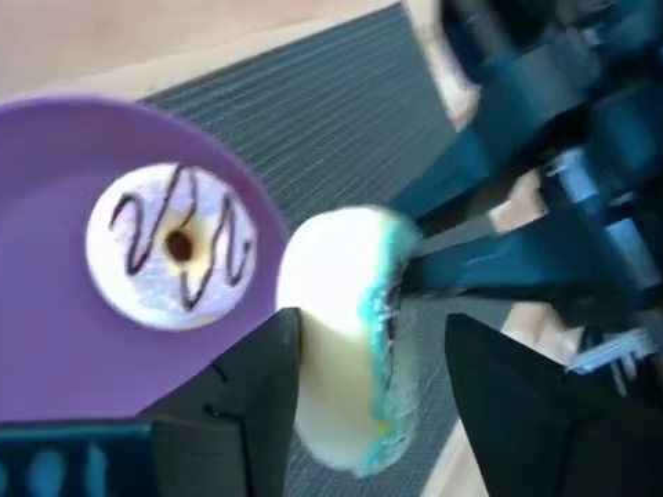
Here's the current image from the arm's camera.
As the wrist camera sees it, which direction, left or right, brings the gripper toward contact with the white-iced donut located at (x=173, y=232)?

left

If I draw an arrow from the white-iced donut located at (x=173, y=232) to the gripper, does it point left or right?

right

